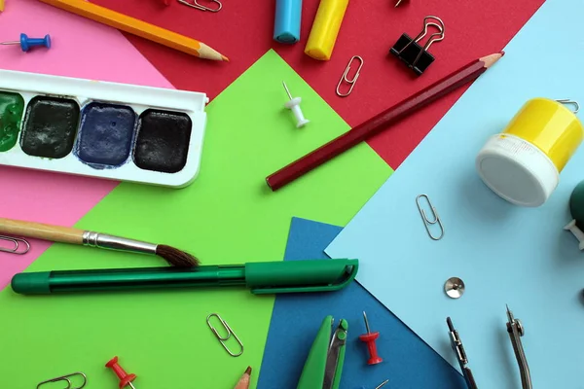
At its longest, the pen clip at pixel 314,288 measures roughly 0.044 m.
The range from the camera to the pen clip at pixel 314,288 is 0.341 m.
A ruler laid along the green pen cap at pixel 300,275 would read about 0.046 m.
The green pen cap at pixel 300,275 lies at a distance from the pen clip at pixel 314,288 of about 0.009 m.
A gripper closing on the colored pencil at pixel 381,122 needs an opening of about 0.006 m.
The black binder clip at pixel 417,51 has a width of 0.017 m.
